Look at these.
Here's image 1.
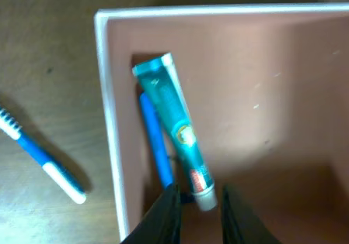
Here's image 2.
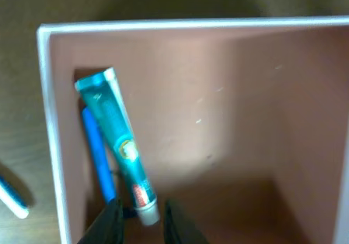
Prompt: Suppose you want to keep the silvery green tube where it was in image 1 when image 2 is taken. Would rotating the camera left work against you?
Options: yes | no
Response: no

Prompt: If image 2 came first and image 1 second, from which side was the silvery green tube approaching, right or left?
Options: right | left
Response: left

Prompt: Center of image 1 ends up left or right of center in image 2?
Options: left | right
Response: left

